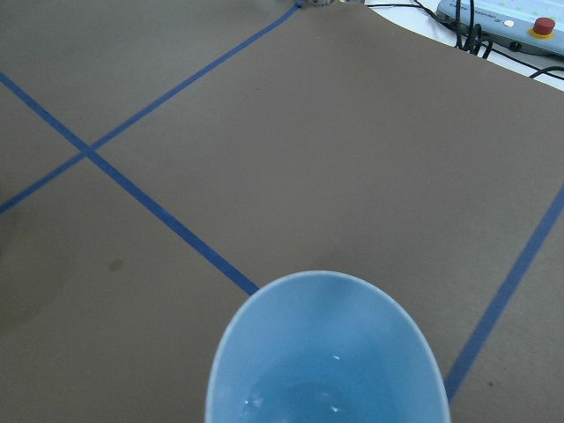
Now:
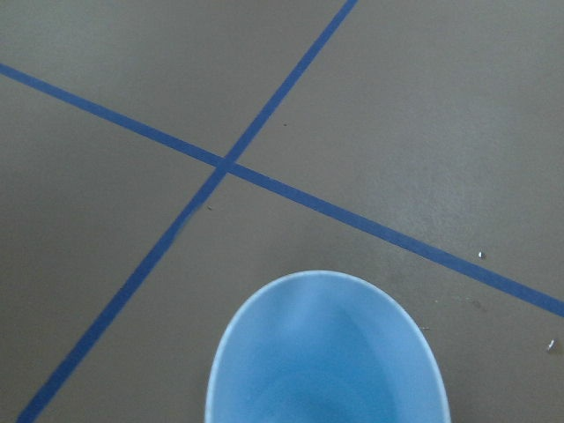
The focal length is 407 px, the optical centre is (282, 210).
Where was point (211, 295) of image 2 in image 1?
out of view
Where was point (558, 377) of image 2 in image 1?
out of view
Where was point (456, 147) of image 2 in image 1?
out of view
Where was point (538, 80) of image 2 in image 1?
out of view
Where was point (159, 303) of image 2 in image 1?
out of view
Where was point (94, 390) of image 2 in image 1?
out of view
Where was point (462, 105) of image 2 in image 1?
out of view
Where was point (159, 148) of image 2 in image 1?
out of view
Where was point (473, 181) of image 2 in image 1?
out of view
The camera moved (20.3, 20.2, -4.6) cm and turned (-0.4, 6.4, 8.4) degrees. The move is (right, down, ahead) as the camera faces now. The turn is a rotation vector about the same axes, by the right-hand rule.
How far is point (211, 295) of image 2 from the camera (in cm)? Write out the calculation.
Match in image 1: out of view, so can't triangulate
Estimated depth: about 24.7 cm
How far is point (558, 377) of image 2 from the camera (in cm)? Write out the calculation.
Match in image 1: out of view, so can't triangulate
Estimated depth: about 21.5 cm
